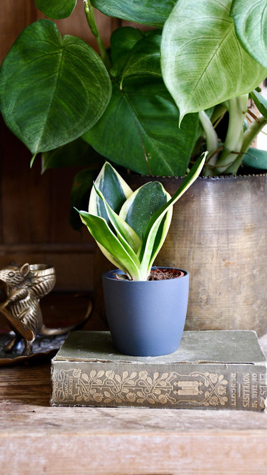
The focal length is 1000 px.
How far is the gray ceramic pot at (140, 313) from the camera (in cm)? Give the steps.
Edges: (121, 271), (121, 353)
Physical size ≈ 6.1 cm
Size in the image = 353 - 271 = 82 px
Distance from the camera = focal length × physical size / size in the image = 1000 × 6.1 / 82 = 74.4 cm
